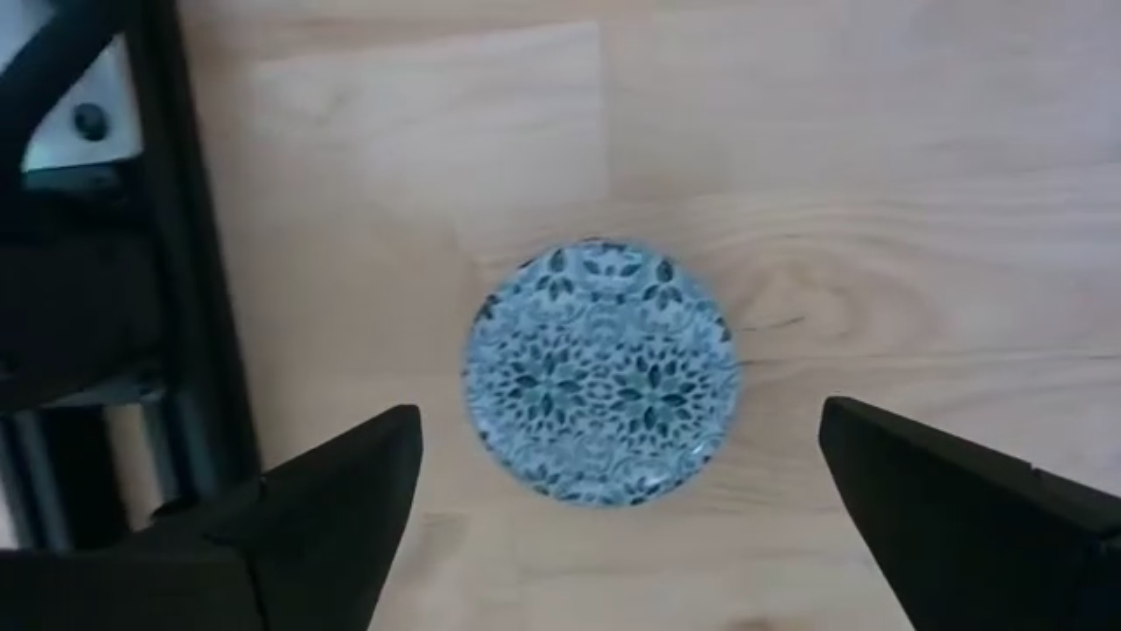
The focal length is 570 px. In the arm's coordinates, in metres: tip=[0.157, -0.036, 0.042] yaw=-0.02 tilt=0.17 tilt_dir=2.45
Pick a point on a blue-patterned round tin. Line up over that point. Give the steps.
Blue-patterned round tin: pixel (598, 372)
Going straight down, the gripper lands at: (621, 387)
Gap right in the picture ≈ -0.005 m
Gap up in the picture ≈ 0.003 m
Picture right, in the arm's axes = (cos(yaw), sin(yaw)) = (cos(-0.02), sin(-0.02)) = (1.000, -0.020)
Picture up, in the arm's axes = (-sin(yaw), cos(yaw)) = (0.020, 1.000)
Move = gap right * picture right + gap up * picture up = -0.005 * (1.000, -0.020) + 0.003 * (0.020, 1.000) = (-0.005, 0.003) m
New position = tip + move = (0.157, -0.036) + (-0.005, 0.003) = (0.152, -0.033) m
Distance to move = sqrt((-0.005)^2 + 0.003^2) = 0.006 m
Lined up before moving (within 0.02 m)? 0.006 < 0.02, so yes
